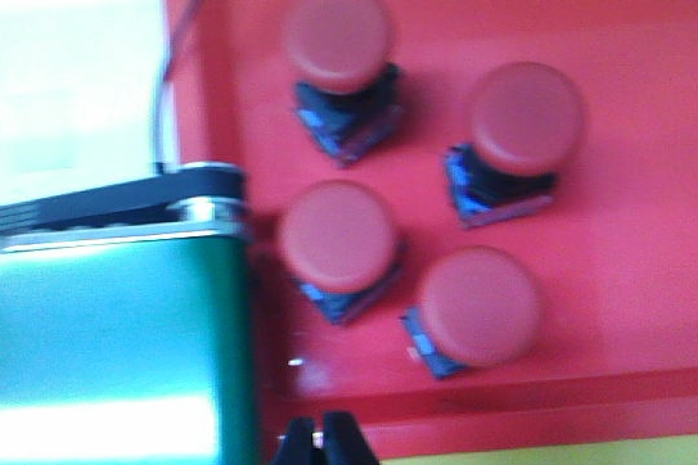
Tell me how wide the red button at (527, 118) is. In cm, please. around 3.5 cm
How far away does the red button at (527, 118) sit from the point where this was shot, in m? around 0.206 m
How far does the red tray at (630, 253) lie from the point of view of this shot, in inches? around 10.8 in
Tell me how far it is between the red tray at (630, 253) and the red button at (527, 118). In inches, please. around 4.0 in
